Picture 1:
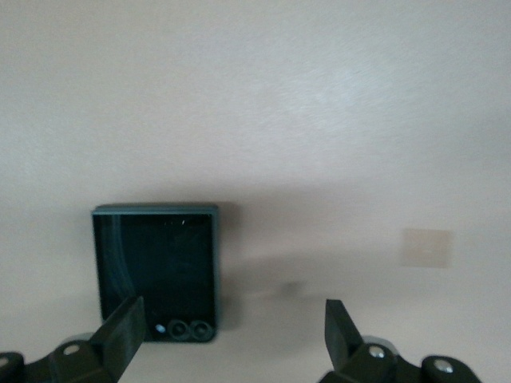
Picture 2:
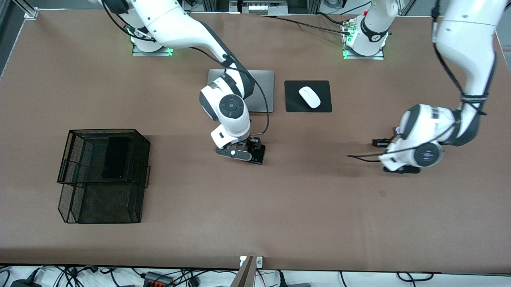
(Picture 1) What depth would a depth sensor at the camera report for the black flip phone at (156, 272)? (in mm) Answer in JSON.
{"value_mm": 176}

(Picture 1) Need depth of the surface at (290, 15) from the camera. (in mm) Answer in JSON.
{"value_mm": 178}

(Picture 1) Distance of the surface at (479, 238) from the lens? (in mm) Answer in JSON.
{"value_mm": 188}

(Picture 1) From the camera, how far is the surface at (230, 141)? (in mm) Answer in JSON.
{"value_mm": 186}

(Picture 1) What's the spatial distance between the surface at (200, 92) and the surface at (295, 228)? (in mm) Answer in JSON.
{"value_mm": 100}

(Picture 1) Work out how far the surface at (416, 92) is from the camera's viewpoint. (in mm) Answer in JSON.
{"value_mm": 180}

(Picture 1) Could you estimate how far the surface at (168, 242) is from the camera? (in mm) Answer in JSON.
{"value_mm": 174}

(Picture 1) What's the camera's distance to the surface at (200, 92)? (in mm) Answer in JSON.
{"value_mm": 184}

